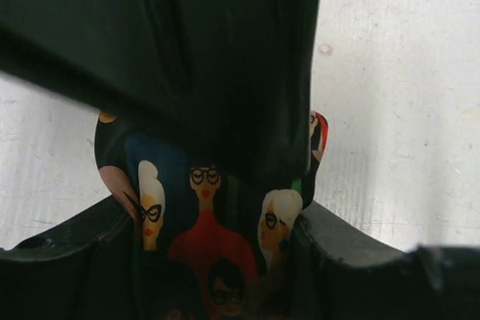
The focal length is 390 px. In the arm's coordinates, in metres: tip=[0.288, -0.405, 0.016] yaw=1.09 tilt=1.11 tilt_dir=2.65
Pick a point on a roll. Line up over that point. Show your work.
Roll: at (214, 235)
Where the gripper would land: (219, 172)
Gap right in the image: about 0.001 m
Gap up in the image: about -0.021 m
Image right, in the arm's axes = (cos(yaw), sin(yaw)) = (cos(1.09), sin(1.09)) = (0.462, 0.887)
Image up, in the arm's axes = (-sin(yaw), cos(yaw)) = (-0.887, 0.462)
Move = gap right * image right + gap up * image up = 0.001 * (0.462, 0.887) + (-0.021) * (-0.887, 0.462) = (0.019, -0.009) m
Goal = tip + move = (0.288, -0.405) + (0.019, -0.009) = (0.307, -0.414) m
Length of the move = sqrt(0.019^2 + (-0.009)^2) = 0.021 m
Lined up to begin with (within 0.02 m)? 0.021 >= 0.02, so no
